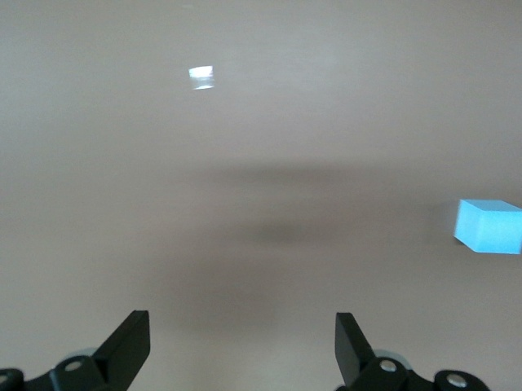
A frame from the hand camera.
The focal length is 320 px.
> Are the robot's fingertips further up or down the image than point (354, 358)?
up
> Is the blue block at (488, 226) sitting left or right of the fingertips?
right
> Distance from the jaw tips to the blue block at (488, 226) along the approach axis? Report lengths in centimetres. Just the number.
27.0
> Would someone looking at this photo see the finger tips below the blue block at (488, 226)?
yes
